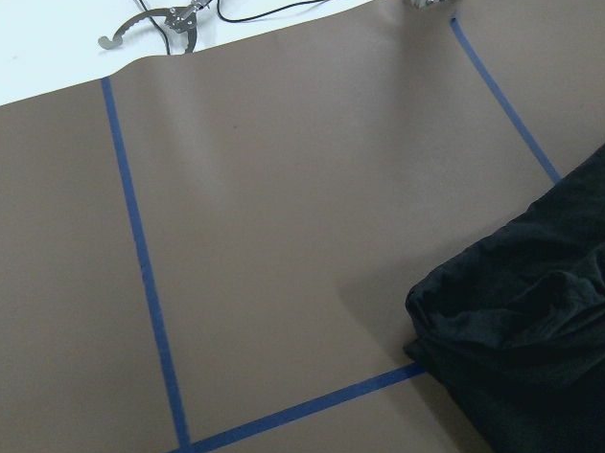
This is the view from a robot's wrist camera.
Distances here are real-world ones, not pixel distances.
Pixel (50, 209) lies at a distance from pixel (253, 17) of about 43 centimetres.
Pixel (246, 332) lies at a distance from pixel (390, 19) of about 39 centimetres.
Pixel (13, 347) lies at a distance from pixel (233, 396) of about 20 centimetres.
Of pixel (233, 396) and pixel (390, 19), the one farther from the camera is pixel (390, 19).
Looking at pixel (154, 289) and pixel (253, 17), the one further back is pixel (253, 17).
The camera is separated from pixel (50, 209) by 44 centimetres.
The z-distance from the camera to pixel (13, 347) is 38 centimetres.
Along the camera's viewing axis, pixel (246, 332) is 38 centimetres out.
